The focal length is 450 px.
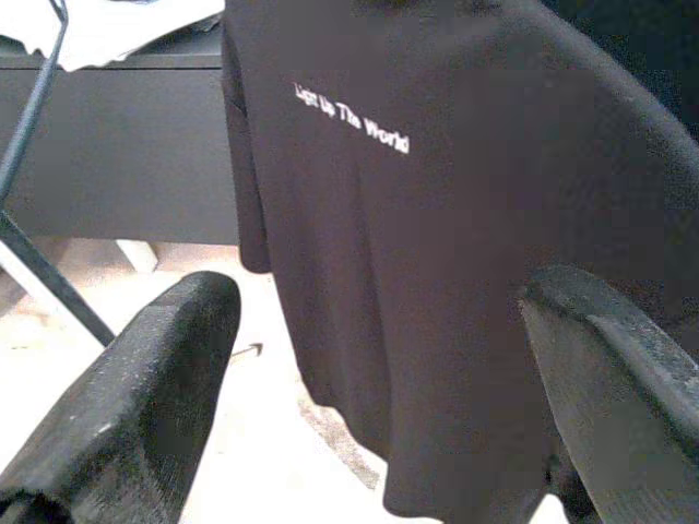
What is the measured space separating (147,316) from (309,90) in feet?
0.78

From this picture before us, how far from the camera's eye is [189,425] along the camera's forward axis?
0.232 ft

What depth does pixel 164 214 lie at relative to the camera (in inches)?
27.79

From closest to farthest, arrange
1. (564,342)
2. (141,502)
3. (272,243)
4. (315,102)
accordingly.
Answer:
(141,502)
(564,342)
(315,102)
(272,243)

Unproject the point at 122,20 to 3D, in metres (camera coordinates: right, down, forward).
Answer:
(-0.256, -0.271, 0.490)

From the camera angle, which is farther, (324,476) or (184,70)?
(324,476)

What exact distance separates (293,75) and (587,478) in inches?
10.85

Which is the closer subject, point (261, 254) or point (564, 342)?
point (564, 342)

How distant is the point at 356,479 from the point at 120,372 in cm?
71.3

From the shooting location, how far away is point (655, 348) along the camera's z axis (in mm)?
68

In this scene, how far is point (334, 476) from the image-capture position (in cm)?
69.9

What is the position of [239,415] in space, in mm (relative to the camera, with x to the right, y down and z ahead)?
(-198, 269, 774)

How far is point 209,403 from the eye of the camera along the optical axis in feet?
0.26

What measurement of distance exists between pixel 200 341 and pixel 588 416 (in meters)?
0.07

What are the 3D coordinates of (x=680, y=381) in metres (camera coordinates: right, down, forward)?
(0.047, 0.017, 0.062)

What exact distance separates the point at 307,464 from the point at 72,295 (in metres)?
0.48

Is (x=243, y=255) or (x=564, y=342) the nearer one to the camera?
(x=564, y=342)

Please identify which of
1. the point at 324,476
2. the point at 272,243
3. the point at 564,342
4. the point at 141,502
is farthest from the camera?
the point at 324,476

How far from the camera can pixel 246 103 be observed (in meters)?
0.36

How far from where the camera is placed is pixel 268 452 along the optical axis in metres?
0.73

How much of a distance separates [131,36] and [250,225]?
0.858 ft

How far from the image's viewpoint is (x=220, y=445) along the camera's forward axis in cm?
74.1

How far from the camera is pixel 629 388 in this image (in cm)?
6.3
